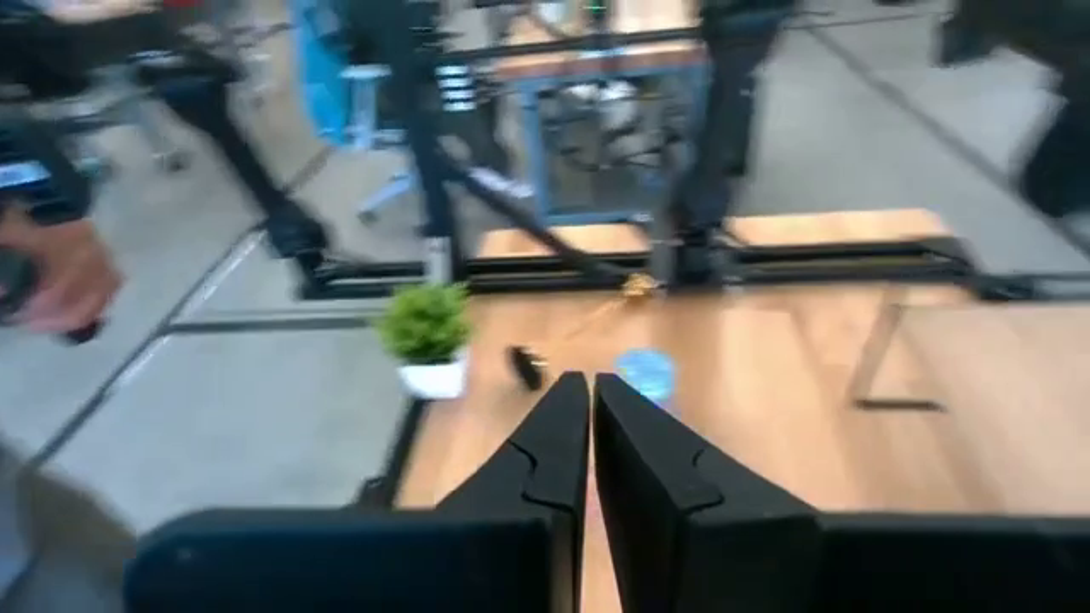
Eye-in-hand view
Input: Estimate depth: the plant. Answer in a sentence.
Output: The scene depth at the plant is 63.0 centimeters.
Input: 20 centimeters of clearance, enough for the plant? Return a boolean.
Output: true
